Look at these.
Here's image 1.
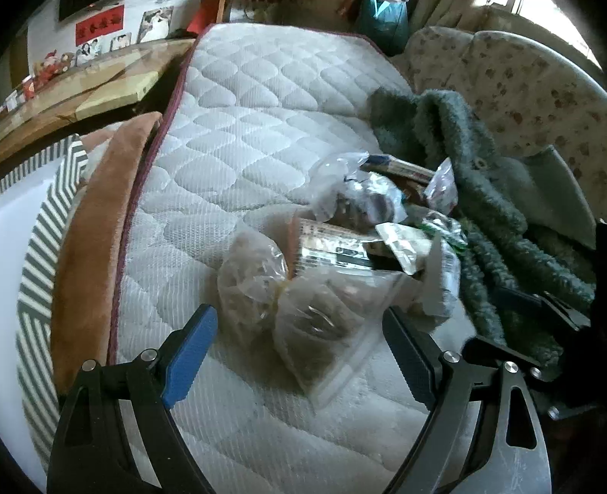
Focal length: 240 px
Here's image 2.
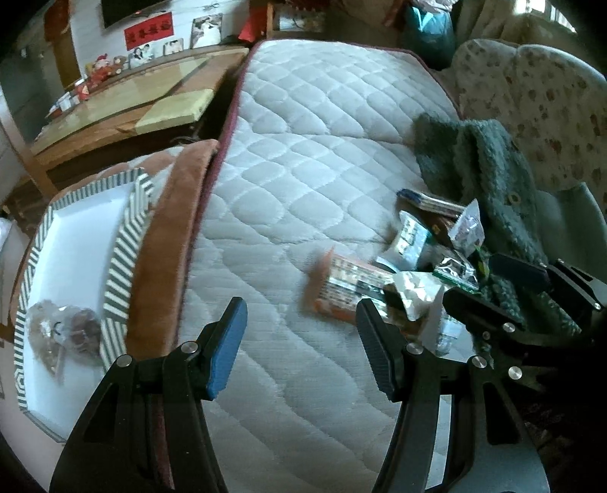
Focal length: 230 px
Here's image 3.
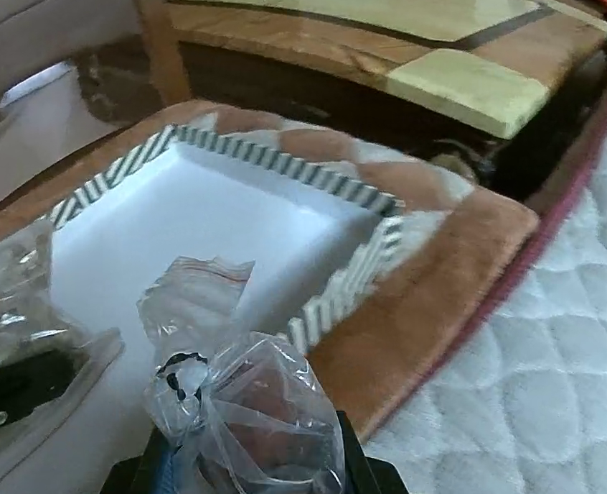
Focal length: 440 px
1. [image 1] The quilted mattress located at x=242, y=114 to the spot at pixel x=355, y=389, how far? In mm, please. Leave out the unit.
382
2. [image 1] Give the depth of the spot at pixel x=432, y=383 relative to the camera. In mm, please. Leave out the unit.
62
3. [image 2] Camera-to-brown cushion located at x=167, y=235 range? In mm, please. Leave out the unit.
233
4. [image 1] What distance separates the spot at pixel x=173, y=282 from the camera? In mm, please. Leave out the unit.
159
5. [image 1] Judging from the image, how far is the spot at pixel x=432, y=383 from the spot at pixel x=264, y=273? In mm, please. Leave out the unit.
106
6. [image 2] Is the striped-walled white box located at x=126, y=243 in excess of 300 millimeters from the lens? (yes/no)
no
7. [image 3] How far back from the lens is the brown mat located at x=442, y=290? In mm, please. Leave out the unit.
276
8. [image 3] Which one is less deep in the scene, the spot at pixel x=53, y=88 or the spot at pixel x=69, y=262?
spot at pixel x=69, y=262
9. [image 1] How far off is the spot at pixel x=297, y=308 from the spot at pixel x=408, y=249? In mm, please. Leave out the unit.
102
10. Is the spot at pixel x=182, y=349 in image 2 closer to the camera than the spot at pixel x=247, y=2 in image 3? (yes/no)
yes
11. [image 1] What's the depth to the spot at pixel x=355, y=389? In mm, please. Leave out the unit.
142
